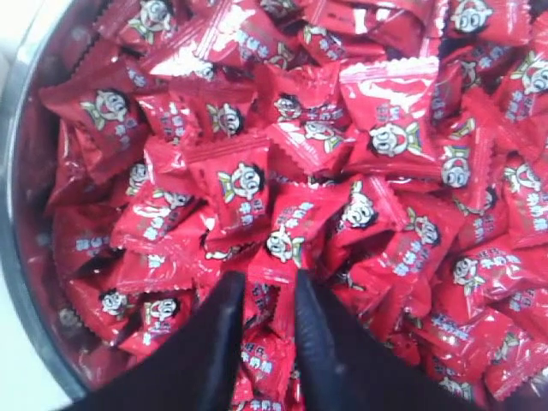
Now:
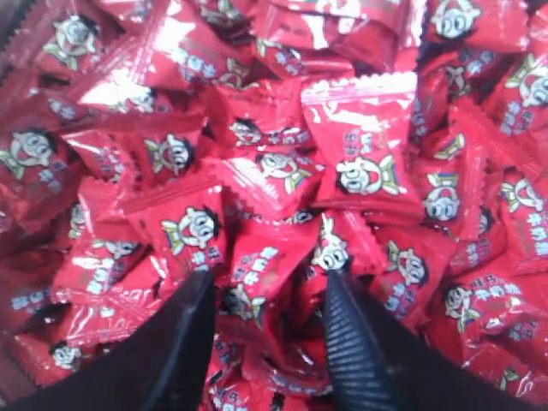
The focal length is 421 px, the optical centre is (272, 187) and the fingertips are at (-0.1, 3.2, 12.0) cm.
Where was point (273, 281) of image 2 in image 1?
[310, 226]
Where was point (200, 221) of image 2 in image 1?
[249, 176]
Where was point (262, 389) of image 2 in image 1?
[287, 345]
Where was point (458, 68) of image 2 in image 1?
[471, 62]
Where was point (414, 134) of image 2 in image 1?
[432, 117]
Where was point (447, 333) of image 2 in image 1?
[455, 297]
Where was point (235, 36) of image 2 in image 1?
[284, 26]
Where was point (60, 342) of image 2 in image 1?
[109, 290]
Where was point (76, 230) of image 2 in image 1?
[134, 187]
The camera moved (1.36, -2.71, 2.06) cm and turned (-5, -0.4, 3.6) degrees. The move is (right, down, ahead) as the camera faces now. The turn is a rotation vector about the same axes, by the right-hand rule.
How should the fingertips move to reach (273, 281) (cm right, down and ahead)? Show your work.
Same point in image 1: (310, 226)
Lens distortion: small
Without the rotation = (310, 226) rotated by (5, 0.4, -3.6) degrees = (314, 187)
Parallax in y = 187 - 281 = -94 px
Pixels from centre = 187 - 187 = 0 px
Depth = (focal length × move down - pixels from centre × move ahead) / parallax = (421 × (-2.71) - 0 × 2.06) / (-94) = (-1140.91 - 0) / (-94) = -1140.91 / (-94) = 12.1 cm
Right of the camera = (x - centre x) × depth / focal length = (273 - 272) × 12.1 / 421 = 0.0 cm
Down from the camera = (y - centre y) × depth / focal length = (281 - 187) × 12.1 / 421 = 2.7 cm
From the fingertips = (right, down, depth) - fingertips = (0.0, 2.7, 12.1) - (-0.1, 3.2, 12.0) = (0.1, -0.5, 0.1) cm
Between the fingers? yes
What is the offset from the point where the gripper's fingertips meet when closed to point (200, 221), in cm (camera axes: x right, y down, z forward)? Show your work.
Same point in image 1: (249, 176)
Lens distortion: small
Without the rotation = (249, 176) rotated by (5, 0.4, -3.6) degrees = (250, 140)
Parallax in y = 140 - 221 = -81 px
Pixels from centre = 140 - 187 = -47 px
Depth = (focal length × move down - pixels from centre × move ahead) / parallax = (421 × (-2.71) - (-47) × 2.06) / (-81) = (-1140.91 - (-96.82)) / (-81) = -1044.09 / (-81) = 12.9 cm
Right of the camera = (x - centre x) × depth / focal length = (200 - 272) × 12.9 / 421 = -2.2 cm
Down from the camera = (y - centre y) × depth / focal length = (221 - 187) × 12.9 / 421 = 1.0 cm
From the fingertips = (right, down, depth) - fingertips = (-2.2, 1.0, 12.9) - (-0.1, 3.2, 12.0) = (-2.1, -2.2, 0.9) cm
Between the fingers? no
